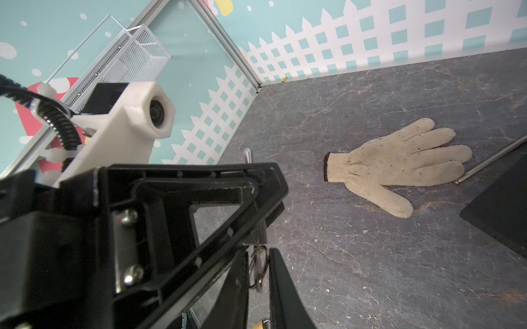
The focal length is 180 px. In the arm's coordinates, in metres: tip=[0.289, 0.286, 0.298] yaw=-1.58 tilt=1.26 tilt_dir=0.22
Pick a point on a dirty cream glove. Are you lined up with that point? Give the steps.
Dirty cream glove: at (399, 159)
Spot straight below the gripper: (257, 262)
Offset right in the image ≈ 0.125 m
Offset up in the image ≈ 0.191 m
Image right, in the arm's axes = (cos(yaw), sin(yaw)) = (cos(-1.58), sin(-1.58)) = (-0.009, -1.000)
Image up, in the arm's axes = (-sin(yaw), cos(yaw)) = (1.000, -0.009)
Move = offset right × image right + offset up × image up = 0.125 × (-0.009, -1.000) + 0.191 × (1.000, -0.009) = (0.190, -0.127) m
Target = tip + move = (0.289, 0.286) + (0.190, -0.127) = (0.479, 0.159) m
Length of the move = √(0.190² + (-0.127)²) = 0.229 m
Lined up (within 0.02 m)? 0.229 ≥ 0.02, so no
